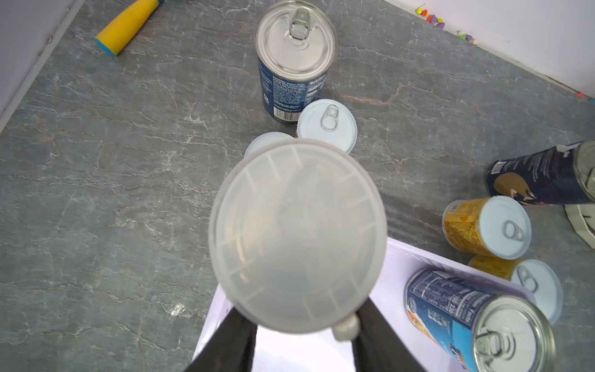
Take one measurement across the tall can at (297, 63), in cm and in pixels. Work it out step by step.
True size ≈ 7.7 cm
Endpoints: (255, 47), (326, 75)
Apparent size = √((326 - 255)² + (75 - 47)²) = 76 px
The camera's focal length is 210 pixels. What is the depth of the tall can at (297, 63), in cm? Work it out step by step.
Depth = focal length × true size / apparent size = 210 × 7.7 / 76 = 21.3 cm
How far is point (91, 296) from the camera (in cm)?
25.8
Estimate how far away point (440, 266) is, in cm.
25.8
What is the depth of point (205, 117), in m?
0.304
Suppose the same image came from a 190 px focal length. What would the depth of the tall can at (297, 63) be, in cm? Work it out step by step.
Depth = focal length × true size / apparent size = 190 × 7.7 / 76 = 19.2 cm
